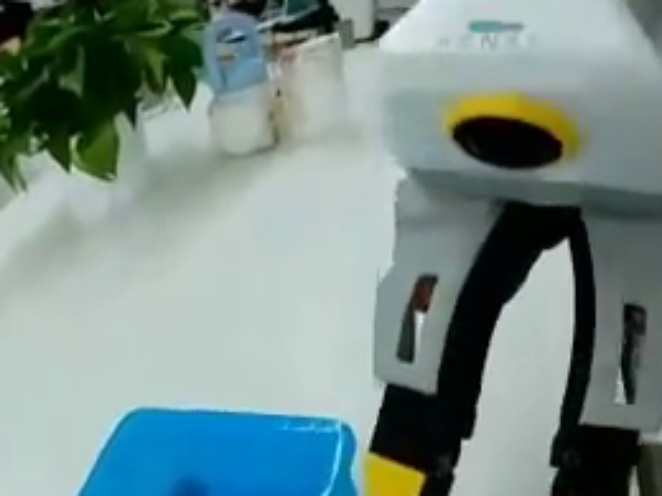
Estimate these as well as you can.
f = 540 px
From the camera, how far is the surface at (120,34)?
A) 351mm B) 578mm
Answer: B
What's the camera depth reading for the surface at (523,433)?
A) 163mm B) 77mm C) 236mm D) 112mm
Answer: C
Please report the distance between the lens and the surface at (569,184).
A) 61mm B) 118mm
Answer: B
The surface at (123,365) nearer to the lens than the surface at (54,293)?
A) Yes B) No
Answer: A
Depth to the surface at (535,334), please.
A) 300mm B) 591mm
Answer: A
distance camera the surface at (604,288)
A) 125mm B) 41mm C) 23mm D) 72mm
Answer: A
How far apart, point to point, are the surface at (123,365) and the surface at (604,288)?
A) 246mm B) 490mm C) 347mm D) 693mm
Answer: C
